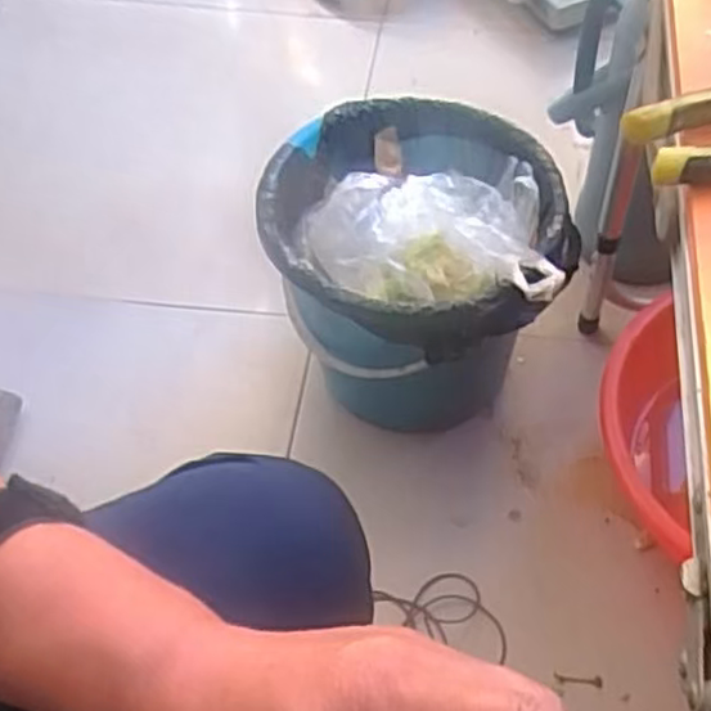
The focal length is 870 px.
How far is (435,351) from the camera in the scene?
2.513 ft

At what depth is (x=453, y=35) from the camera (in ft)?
4.436

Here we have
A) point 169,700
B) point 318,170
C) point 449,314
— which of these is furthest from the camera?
point 318,170

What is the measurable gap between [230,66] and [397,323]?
758mm

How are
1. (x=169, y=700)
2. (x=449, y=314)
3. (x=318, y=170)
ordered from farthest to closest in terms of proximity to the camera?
(x=318, y=170) → (x=449, y=314) → (x=169, y=700)

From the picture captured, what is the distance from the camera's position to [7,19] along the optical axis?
1.437 metres

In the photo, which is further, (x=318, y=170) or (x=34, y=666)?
(x=318, y=170)

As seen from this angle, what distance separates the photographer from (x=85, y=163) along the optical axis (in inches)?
52.78

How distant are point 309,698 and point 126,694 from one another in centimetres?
5.8

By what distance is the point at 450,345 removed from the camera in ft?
2.453

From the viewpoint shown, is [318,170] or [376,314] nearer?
[376,314]

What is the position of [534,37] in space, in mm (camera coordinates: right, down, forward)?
(268, -455, 1278)

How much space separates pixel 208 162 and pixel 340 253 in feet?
1.820

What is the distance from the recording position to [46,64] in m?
1.419

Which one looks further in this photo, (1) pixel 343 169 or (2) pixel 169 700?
(1) pixel 343 169

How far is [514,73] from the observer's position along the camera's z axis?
1306 millimetres

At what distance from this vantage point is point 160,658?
0.885 feet

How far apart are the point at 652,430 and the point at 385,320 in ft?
0.994

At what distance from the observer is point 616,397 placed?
2.829 ft

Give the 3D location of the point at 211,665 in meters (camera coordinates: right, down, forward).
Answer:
(-0.043, 0.096, 0.267)

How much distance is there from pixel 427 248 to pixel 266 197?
0.155m

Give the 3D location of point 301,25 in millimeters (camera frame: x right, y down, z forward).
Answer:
(-71, -506, 1421)

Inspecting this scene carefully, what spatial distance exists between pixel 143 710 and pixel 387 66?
4.205ft
